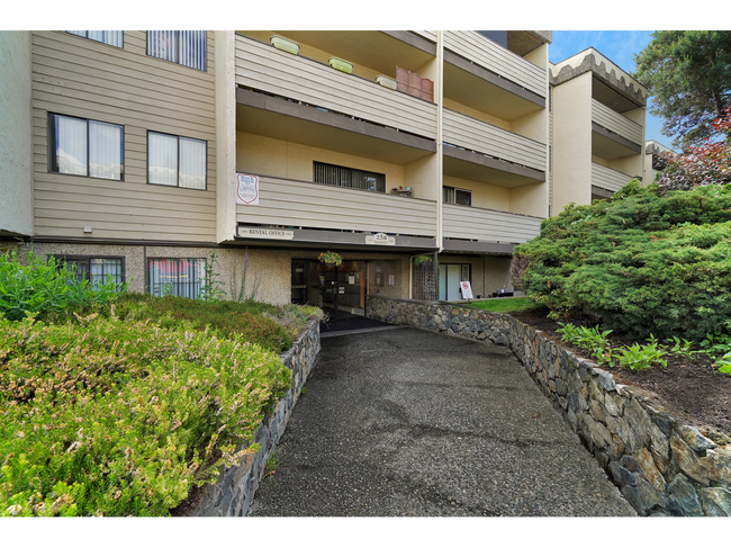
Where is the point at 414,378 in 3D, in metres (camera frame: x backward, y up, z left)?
(-5.97, -1.96, -0.92)

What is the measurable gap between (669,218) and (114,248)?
38.8 feet

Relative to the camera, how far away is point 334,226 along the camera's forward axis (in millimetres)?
9141

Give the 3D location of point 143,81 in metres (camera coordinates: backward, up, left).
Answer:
(-8.30, 5.01, 5.78)

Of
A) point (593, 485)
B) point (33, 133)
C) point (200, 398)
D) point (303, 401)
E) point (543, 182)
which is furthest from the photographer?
point (543, 182)

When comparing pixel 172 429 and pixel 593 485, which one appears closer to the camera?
pixel 172 429

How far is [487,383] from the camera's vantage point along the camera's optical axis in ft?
18.8

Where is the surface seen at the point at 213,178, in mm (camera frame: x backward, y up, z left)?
(-9102, 2731, 4354)

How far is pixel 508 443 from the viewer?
374cm

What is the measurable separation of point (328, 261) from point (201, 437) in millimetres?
8124

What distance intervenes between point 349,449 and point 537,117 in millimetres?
15367

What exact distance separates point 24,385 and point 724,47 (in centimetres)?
2065

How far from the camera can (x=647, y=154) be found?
18297mm

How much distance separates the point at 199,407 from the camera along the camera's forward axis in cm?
204

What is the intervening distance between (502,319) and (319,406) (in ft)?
19.2

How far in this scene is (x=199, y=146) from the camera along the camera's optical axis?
29.4ft

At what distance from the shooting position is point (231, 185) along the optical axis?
7.93 meters

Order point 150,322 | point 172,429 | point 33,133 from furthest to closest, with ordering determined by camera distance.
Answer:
point 33,133
point 150,322
point 172,429

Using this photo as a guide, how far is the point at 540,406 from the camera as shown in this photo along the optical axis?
185 inches

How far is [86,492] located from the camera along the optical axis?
54.4 inches

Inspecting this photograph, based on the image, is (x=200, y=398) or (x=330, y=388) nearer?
(x=200, y=398)

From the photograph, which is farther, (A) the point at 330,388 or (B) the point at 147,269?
(B) the point at 147,269

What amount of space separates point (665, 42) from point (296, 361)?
2188 cm
